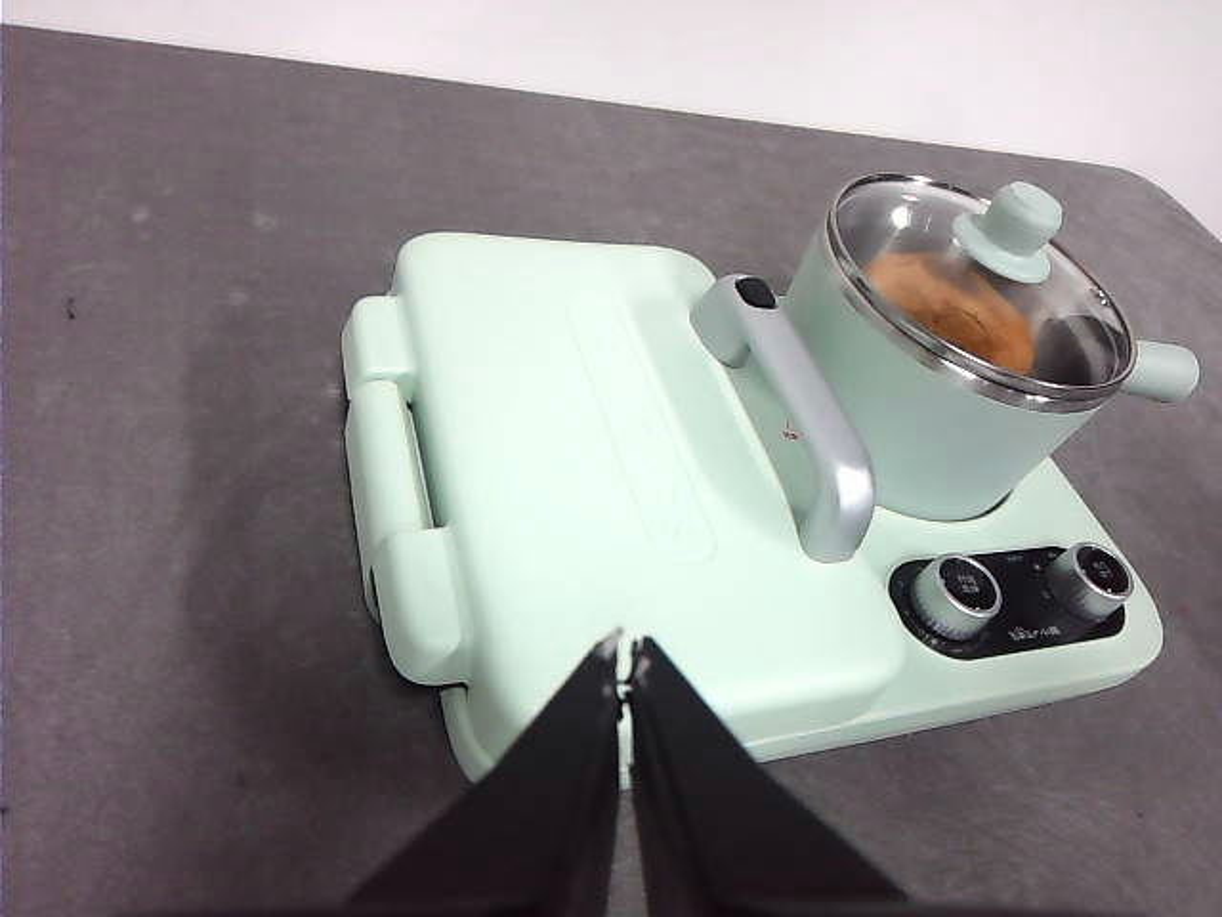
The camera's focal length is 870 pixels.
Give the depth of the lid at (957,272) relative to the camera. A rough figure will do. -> The depth is 40cm.
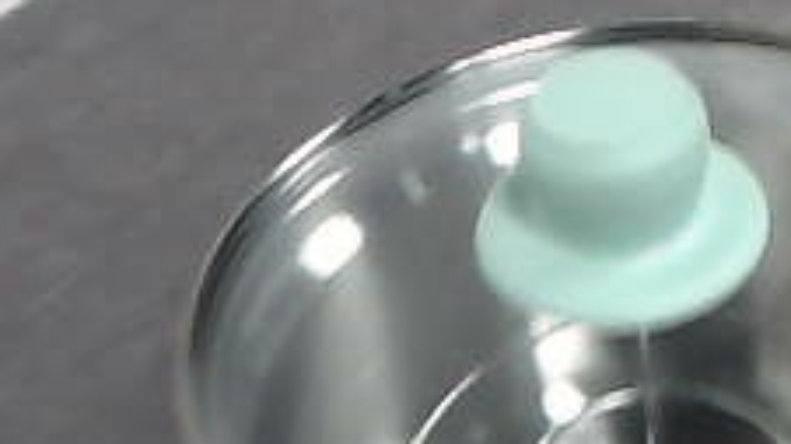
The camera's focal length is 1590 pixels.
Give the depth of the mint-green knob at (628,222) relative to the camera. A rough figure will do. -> The depth is 25cm.
